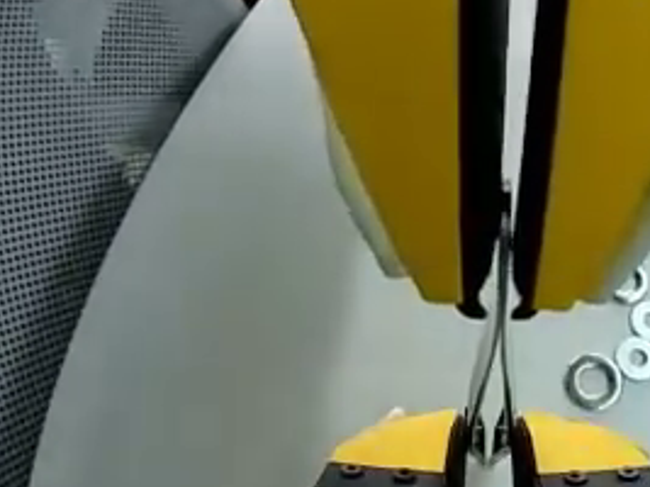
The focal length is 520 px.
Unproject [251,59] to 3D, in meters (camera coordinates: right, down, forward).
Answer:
(-0.045, -0.098, 0.272)

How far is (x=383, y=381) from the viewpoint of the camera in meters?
0.161

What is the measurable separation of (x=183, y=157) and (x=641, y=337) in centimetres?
20.6

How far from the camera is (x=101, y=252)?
244mm

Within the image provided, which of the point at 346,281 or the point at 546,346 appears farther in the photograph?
the point at 346,281

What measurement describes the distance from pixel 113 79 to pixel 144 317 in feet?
0.442

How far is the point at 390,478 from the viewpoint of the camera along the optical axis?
0.084 meters

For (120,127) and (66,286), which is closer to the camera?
(66,286)

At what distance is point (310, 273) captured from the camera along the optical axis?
18.8 cm

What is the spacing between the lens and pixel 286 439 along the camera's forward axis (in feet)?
0.510

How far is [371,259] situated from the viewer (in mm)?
187

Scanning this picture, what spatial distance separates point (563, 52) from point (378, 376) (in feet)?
0.460

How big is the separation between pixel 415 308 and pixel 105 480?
0.421 ft

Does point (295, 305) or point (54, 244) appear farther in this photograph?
point (54, 244)

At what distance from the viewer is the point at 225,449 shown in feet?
0.515

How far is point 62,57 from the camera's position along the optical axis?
0.225 m

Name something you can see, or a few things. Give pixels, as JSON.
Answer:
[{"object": "thin metal tweezers", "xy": [495, 373]}]

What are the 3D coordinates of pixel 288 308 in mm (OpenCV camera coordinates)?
(-14, 23, 182)
